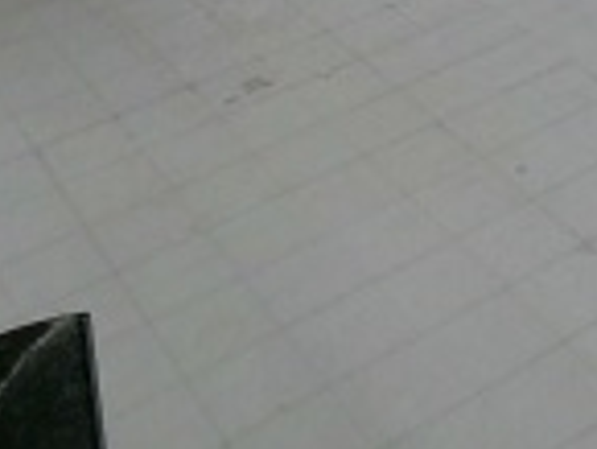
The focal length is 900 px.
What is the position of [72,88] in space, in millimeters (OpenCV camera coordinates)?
(-67, -40, 280)

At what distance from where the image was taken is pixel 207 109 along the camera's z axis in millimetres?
264

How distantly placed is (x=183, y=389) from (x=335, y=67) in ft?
0.395

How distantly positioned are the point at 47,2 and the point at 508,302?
0.203 m

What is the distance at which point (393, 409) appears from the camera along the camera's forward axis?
0.587ft

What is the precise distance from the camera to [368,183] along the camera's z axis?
23.1cm

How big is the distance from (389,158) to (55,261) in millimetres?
88

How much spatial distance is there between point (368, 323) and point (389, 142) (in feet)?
0.212

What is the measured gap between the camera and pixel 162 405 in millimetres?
187

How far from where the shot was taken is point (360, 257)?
0.213 m

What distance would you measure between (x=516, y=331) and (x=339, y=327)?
39mm

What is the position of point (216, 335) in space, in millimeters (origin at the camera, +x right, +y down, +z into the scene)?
(-18, 25, 200)

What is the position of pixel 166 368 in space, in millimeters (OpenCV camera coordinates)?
(-28, 32, 194)

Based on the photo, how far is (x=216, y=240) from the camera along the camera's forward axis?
0.730 feet

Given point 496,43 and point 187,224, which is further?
point 496,43

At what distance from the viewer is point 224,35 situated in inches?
11.52

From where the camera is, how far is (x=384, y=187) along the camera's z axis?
0.230 metres

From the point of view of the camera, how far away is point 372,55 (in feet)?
0.900
